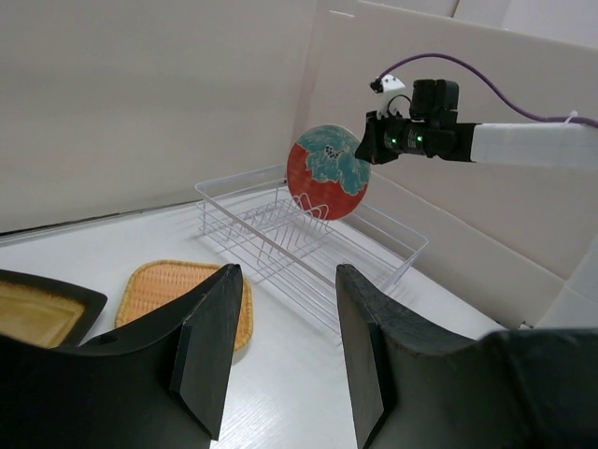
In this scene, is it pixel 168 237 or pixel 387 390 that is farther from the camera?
pixel 168 237

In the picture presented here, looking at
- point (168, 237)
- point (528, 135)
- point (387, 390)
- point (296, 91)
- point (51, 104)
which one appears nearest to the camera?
point (387, 390)

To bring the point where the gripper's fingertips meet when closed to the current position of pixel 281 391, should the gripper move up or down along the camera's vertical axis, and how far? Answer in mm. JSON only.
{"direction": "down", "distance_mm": 210}

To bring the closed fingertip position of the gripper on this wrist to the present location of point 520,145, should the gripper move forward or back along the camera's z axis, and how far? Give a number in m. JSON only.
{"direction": "forward", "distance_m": 0.332}

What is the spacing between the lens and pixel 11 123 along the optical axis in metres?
0.563

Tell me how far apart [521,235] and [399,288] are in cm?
27.5

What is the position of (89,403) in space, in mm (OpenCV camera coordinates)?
(-30, 24, 51)

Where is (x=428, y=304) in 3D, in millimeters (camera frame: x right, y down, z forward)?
(271, 159, 779)

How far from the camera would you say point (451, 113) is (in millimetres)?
590

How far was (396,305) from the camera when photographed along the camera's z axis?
0.098 metres

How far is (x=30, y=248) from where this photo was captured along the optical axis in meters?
0.609

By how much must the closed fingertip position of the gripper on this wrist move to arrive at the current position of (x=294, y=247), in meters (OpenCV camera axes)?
(-0.010, 0.023, 0.673)

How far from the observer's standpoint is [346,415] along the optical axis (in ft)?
1.663

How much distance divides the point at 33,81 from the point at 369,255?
0.723 metres

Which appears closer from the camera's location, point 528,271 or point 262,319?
point 262,319

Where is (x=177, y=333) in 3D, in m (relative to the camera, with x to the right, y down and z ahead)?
(-0.027, 0.022, 0.079)

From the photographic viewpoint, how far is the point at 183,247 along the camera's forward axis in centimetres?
72.1

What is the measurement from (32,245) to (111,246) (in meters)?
0.122

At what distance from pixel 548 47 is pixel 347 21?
0.448 metres

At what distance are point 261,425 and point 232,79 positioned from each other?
2.299ft

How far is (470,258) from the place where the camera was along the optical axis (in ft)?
2.751

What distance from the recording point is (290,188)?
880 millimetres

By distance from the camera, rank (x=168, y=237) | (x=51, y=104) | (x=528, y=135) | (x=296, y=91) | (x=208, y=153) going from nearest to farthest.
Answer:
(x=528, y=135) < (x=51, y=104) < (x=168, y=237) < (x=208, y=153) < (x=296, y=91)

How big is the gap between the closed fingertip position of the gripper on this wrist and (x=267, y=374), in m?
0.428

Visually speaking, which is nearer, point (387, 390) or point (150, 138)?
point (387, 390)

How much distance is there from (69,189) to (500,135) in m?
0.731

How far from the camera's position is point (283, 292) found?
2.258 ft
